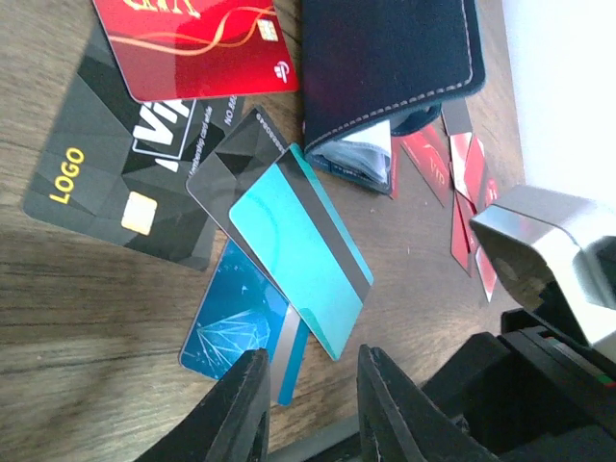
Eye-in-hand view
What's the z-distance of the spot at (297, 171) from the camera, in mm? The spot at (297, 171) sits about 166 mm away.
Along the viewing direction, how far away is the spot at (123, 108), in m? About 0.109 m from the camera.
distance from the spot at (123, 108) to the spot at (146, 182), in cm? That's roughly 2.2 cm.
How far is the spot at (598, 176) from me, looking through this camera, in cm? Roughly 60.1 cm from the viewpoint.
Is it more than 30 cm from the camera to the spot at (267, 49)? No.
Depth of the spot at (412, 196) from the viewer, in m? Roughly 0.261 m.
